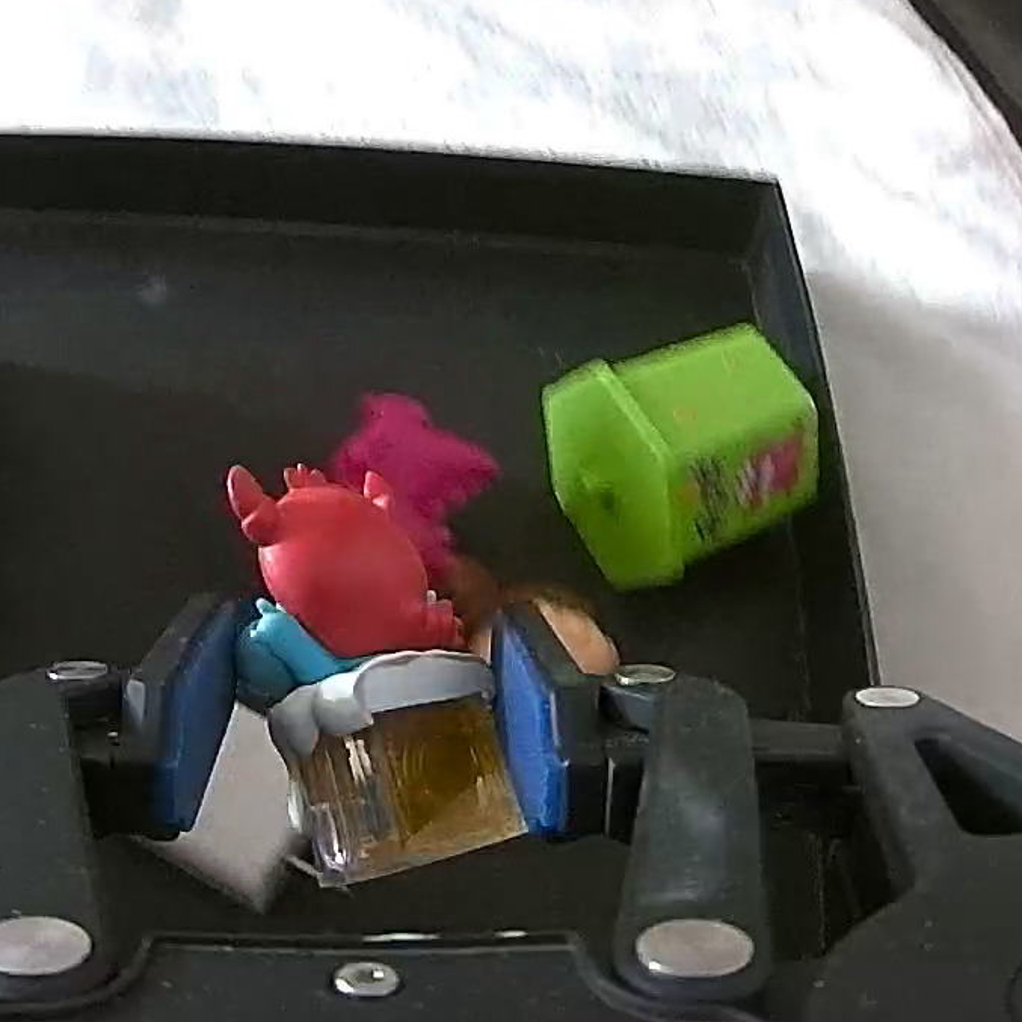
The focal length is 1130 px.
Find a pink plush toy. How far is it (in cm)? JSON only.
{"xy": [412, 461], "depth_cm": 25.4}
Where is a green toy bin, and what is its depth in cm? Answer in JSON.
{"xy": [684, 453], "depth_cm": 23.1}
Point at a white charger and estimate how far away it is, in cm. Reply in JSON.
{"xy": [239, 815], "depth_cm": 20.6}
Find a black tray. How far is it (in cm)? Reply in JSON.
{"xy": [337, 219], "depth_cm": 34.4}
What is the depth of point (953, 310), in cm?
32.3
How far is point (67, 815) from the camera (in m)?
0.071
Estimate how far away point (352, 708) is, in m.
0.116
